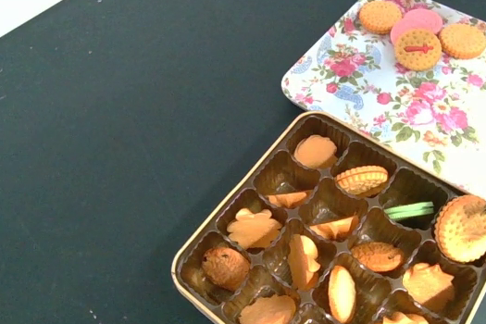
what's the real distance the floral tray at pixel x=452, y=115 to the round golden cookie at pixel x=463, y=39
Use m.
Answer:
0.096 m.
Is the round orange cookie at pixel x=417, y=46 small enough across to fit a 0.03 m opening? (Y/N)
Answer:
N.
